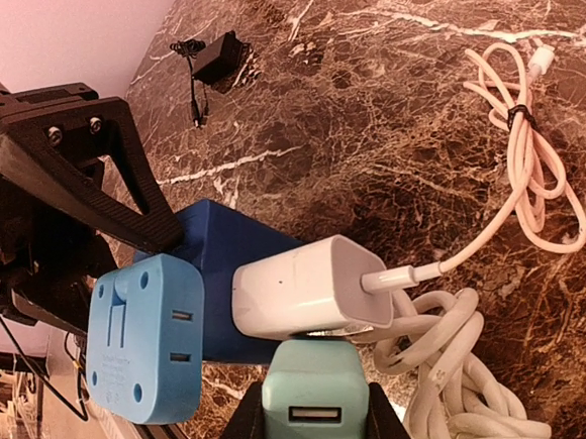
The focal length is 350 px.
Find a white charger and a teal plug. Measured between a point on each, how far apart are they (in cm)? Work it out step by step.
White charger: pixel (304, 290), depth: about 9.9 cm
Teal plug: pixel (315, 388), depth: about 7.5 cm
Difference in the image plane: about 1.9 cm
Depth difference = 9.9 - 7.5 = 2.4 cm
Distance = sqrt(difference in the image plane^2 + depth difference^2) = sqrt(1.9^2 + 2.4^2) = 3.1 cm
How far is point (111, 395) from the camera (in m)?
0.095
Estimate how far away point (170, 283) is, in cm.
9.6
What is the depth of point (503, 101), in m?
0.149
